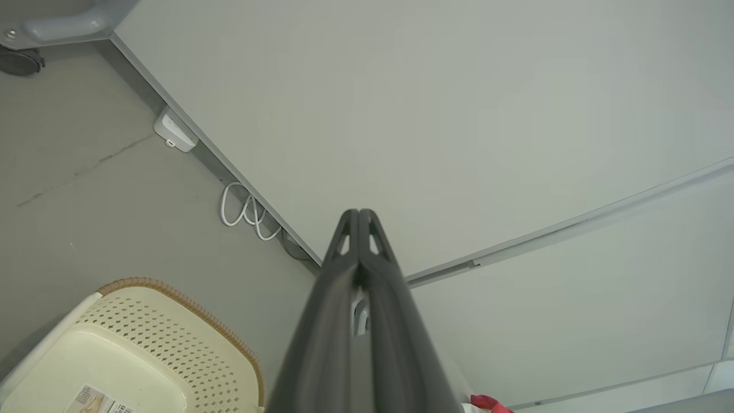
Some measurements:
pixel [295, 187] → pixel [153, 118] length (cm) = 36.4
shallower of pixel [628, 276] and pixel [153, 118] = pixel [153, 118]
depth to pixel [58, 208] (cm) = 41.9
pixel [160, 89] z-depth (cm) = 60.9
